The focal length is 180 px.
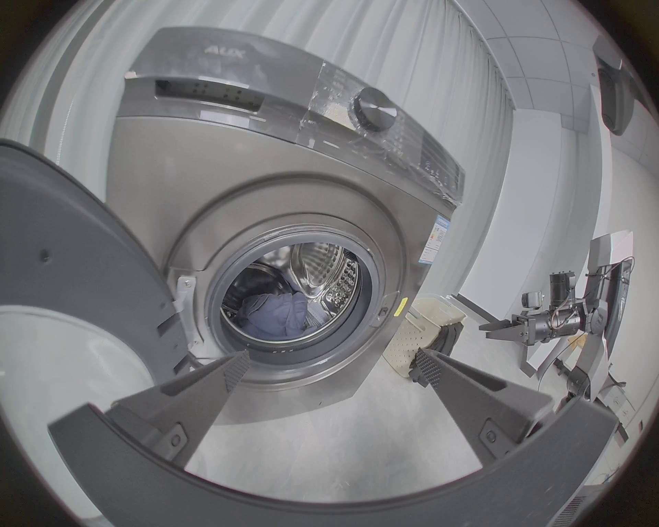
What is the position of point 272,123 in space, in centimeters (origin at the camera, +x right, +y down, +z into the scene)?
(-6.0, -14.7, 15.2)

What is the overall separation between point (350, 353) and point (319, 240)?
1.088 feet

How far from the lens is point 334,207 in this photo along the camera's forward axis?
24.2 centimetres

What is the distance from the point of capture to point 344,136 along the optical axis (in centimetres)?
18.7

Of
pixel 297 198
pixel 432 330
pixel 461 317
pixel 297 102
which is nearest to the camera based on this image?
pixel 297 102

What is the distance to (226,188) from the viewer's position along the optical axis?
0.168 metres

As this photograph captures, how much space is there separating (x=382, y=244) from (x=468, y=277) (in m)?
2.435

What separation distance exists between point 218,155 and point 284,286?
493 millimetres

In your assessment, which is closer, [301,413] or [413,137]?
[413,137]

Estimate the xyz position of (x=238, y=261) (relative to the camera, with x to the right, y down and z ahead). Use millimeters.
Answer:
(-116, -2, 212)

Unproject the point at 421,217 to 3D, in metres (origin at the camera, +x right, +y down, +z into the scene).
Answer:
(0.175, -0.088, 0.310)

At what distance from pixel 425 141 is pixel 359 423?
844mm

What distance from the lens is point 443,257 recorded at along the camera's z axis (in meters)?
1.571

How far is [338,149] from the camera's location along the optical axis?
194mm

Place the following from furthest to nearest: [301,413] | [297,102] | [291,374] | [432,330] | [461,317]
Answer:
[461,317], [432,330], [301,413], [291,374], [297,102]

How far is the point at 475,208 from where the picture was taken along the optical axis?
149.1 cm

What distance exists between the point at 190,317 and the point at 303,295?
1.398ft

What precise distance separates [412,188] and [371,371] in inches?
32.48

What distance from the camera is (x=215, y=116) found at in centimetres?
12.7

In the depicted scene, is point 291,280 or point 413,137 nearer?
point 413,137

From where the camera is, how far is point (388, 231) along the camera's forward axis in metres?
0.299

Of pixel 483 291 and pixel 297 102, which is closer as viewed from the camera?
pixel 297 102

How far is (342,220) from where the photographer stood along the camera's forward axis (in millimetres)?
257
